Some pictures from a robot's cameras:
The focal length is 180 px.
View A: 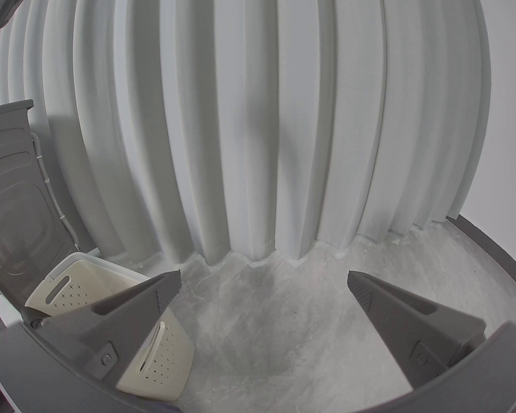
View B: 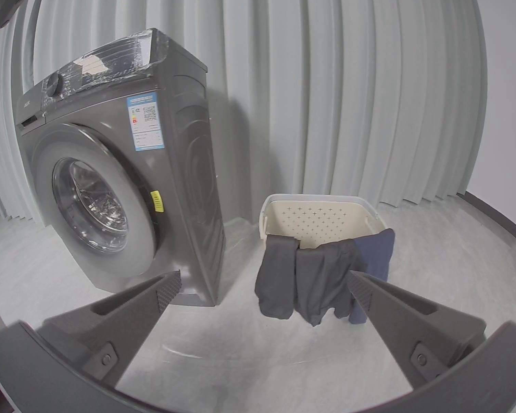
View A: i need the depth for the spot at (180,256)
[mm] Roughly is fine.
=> 800 mm
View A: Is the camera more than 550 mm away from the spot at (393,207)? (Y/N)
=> Y
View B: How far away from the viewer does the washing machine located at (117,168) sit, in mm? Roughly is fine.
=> 288 mm
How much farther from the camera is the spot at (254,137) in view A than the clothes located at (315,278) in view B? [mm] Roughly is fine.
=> 71 mm
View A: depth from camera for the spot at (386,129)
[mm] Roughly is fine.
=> 596 mm
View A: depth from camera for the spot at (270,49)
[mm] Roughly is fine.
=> 422 mm
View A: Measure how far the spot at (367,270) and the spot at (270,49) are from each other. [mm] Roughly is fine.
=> 984 mm
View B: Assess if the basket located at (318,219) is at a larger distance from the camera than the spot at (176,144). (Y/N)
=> Y
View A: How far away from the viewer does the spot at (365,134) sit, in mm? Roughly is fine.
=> 556 mm
